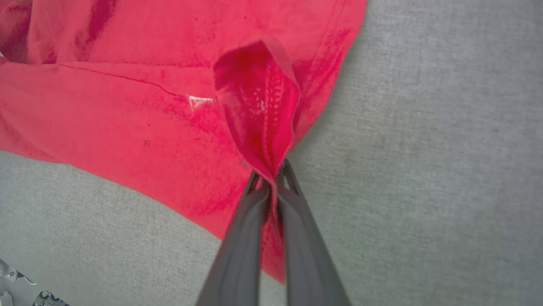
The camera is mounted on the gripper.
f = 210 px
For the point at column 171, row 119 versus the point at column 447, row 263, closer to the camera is the point at column 447, row 263.
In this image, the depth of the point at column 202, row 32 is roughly 148 mm.
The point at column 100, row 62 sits 167 mm from the camera.
